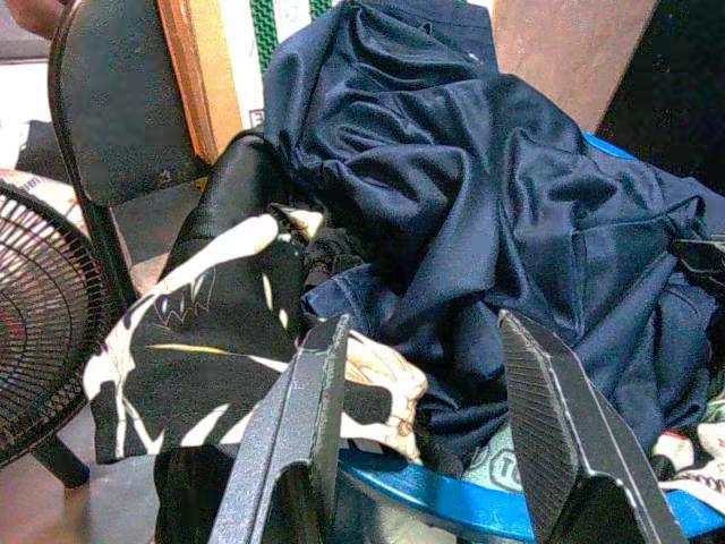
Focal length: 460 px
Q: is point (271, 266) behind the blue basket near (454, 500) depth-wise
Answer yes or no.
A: Yes.
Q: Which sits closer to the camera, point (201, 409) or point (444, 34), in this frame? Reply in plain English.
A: That would be point (201, 409).
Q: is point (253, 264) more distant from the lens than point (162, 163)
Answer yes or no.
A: No.
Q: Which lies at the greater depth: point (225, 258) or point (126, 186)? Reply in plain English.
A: point (126, 186)
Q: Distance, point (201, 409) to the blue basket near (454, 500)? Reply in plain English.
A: It comes to 87 mm.
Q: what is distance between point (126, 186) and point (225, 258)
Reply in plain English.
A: roughly 255 mm
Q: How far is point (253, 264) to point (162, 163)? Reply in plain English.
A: 250 mm or so.
